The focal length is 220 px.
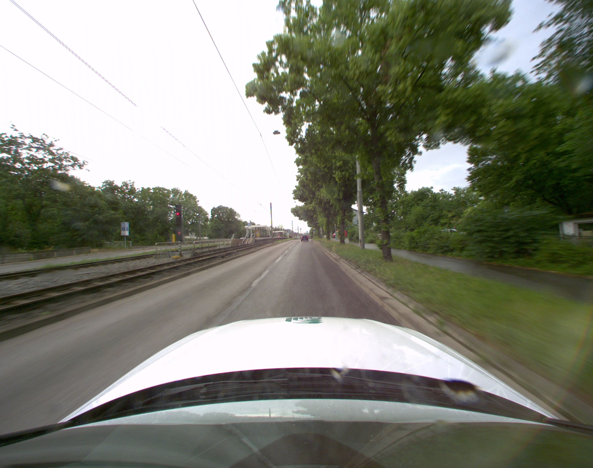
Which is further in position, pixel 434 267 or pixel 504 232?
pixel 504 232

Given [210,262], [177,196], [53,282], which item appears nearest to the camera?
[53,282]

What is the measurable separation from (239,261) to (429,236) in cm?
1150

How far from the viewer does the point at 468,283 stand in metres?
5.25

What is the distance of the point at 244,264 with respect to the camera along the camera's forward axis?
12283mm

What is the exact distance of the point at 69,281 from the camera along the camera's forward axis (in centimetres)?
790

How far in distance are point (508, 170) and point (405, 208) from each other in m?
28.6

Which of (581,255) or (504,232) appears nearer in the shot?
(581,255)

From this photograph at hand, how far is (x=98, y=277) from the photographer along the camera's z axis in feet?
28.8

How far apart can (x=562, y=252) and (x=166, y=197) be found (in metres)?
64.2

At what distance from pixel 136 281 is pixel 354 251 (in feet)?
34.8

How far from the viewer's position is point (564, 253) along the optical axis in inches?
254

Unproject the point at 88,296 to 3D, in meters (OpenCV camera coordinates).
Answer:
(-5.35, 1.59, 5.60)

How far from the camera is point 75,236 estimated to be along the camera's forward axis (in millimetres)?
29278

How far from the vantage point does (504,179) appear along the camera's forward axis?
742 inches

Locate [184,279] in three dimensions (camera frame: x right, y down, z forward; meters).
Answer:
(-4.27, 1.70, 8.12)

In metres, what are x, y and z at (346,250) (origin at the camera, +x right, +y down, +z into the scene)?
(3.00, 1.17, 14.54)

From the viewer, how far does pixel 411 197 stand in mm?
45188

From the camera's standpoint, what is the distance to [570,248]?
6438 millimetres

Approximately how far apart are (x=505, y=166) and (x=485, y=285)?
18.5 m

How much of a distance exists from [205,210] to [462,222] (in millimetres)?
66498

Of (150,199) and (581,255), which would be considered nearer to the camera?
(581,255)

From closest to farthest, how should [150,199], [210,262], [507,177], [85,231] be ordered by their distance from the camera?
[210,262] < [507,177] < [85,231] < [150,199]
